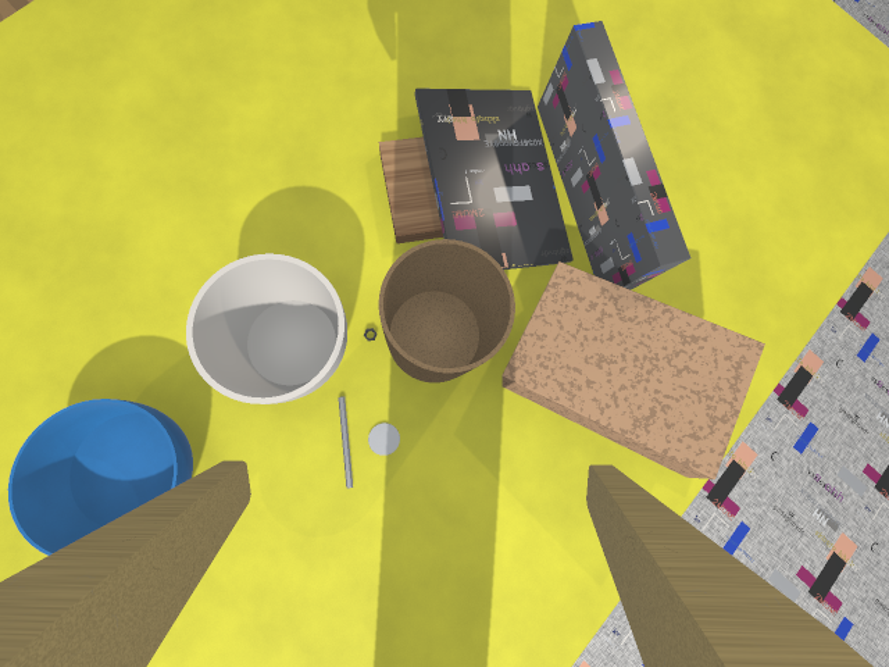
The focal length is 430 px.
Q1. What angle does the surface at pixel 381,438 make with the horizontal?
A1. About 0°.

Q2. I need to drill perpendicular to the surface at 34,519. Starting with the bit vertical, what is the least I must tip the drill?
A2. About 86°.

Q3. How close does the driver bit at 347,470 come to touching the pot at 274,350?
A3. About 2 cm.

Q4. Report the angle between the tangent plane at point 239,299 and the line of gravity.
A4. About 11°.

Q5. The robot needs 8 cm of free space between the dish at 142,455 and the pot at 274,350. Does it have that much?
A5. No.

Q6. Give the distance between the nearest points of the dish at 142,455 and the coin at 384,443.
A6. About 13 cm.

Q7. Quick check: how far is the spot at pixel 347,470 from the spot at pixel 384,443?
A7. About 3 cm.

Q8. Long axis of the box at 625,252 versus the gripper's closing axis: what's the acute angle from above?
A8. About 74°.

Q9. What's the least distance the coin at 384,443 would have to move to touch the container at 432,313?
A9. About 4 cm.

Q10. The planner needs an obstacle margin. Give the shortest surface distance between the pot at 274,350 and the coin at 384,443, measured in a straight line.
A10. About 6 cm.

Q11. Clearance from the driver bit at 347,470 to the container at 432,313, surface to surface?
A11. About 5 cm.

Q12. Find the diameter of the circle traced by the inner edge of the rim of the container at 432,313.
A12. About 8 cm.

